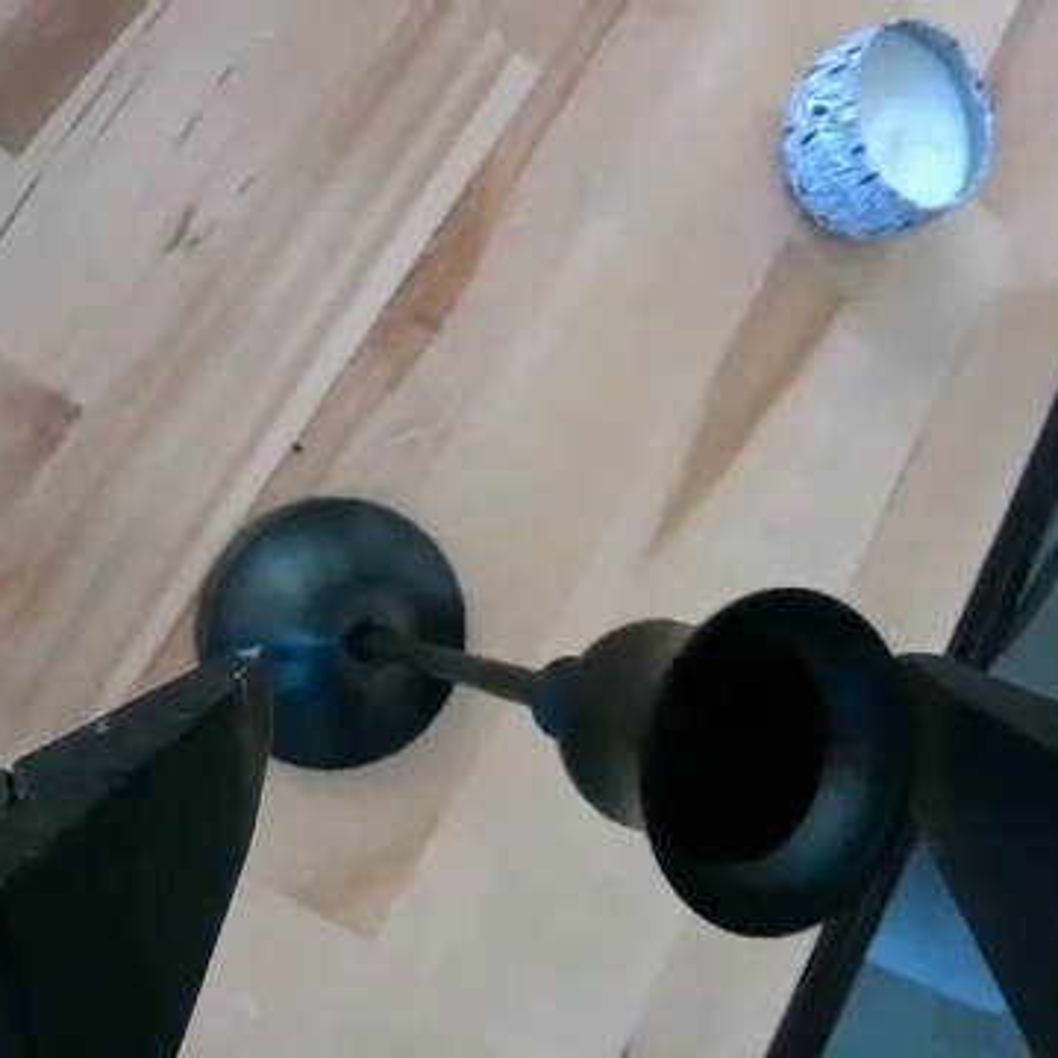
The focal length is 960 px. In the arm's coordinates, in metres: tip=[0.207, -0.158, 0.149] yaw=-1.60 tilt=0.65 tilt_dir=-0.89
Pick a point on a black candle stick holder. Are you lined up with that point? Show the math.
Black candle stick holder: pixel (724, 721)
Spot straight below the gripper: (578, 704)
Offset right in the image ≈ 0.010 m
Offset up in the image ≈ -0.002 m
Image right, in the arm's axes = (cos(yaw), sin(yaw)) = (cos(-1.60), sin(-1.60)) = (-0.029, -1.000)
Image up, in the arm's axes = (-sin(yaw), cos(yaw)) = (1.000, -0.029)
Move = offset right × image right + offset up × image up = 0.010 × (-0.029, -1.000) + (-0.002) × (1.000, -0.029) = (-0.002, -0.010) m
New position = tip + move = (0.207, -0.158) + (-0.002, -0.010) = (0.205, -0.168) m
Length of the move = √((-0.002)² + (-0.010)²) = 0.010 m
Lined up (within 0.02 m)? 0.010 < 0.02, so yes
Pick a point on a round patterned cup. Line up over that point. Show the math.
Round patterned cup: pixel (886, 113)
Spot straight below the gripper: (578, 704)
Offset right in the image ≈ 0.186 m
Offset up in the image ≈ 0.161 m
Image right, in the arm's axes = (cos(yaw), sin(yaw)) = (cos(-1.60), sin(-1.60)) = (-0.029, -1.000)
Image up, in the arm's axes = (-sin(yaw), cos(yaw)) = (1.000, -0.029)
Move = offset right × image right + offset up × image up = 0.186 × (-0.029, -1.000) + 0.161 × (1.000, -0.029) = (0.156, -0.191) m
New position = tip + move = (0.207, -0.158) + (0.156, -0.191) = (0.363, -0.349) m
Length of the move = √(0.156² + (-0.191)²) = 0.247 m
Lined up before moving (within 0.02 m)? 0.247 ≥ 0.02, so no
